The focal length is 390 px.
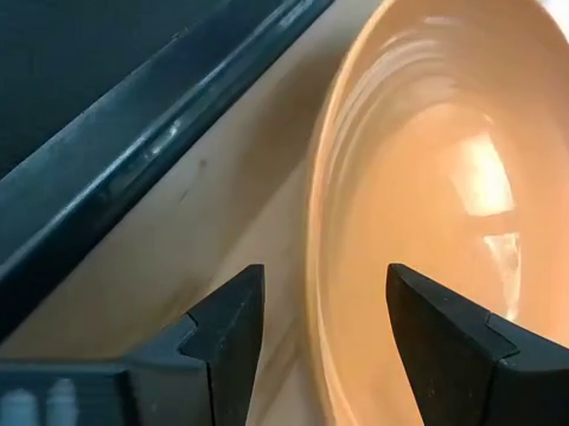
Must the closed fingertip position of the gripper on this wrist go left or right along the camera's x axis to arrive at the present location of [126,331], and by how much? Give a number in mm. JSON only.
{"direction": "left", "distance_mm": 55}

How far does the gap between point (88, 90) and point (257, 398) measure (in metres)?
0.10

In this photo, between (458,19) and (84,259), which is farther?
(458,19)

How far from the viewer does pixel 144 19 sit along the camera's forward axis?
0.11 m

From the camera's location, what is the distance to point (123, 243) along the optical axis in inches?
4.07

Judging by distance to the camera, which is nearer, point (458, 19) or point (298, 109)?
point (298, 109)

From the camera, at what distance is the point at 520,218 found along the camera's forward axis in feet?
0.69

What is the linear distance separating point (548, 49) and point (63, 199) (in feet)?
0.76

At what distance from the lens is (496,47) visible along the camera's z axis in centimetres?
18.6

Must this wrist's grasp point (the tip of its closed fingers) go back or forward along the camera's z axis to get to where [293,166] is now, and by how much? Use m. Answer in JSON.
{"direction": "forward", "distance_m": 0.027}

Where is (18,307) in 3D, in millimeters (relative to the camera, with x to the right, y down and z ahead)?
(-61, 22, 88)

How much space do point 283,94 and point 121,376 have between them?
0.382 ft

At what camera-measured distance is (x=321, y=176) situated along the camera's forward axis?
0.329 feet

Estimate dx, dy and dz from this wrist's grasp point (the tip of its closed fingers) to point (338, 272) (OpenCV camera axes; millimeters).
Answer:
(7, 2, 32)

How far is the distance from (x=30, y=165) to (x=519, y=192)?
0.746 feet

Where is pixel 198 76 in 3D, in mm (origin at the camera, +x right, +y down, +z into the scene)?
(-26, -41, 115)

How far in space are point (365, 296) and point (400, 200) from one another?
0.04 metres

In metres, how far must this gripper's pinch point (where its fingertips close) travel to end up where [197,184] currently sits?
0.05

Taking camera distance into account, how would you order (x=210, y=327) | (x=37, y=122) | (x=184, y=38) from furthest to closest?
(x=184, y=38)
(x=37, y=122)
(x=210, y=327)

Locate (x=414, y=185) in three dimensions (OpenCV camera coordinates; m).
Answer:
(0.058, -0.012, 0.169)

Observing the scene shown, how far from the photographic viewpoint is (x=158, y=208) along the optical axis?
0.11 m

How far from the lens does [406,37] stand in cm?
15.7

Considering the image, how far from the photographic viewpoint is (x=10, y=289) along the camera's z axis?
3.42 inches

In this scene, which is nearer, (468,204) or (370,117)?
(370,117)

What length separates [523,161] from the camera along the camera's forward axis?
21.2 centimetres

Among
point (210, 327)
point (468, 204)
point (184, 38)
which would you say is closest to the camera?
point (210, 327)

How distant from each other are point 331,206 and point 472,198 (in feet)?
0.31
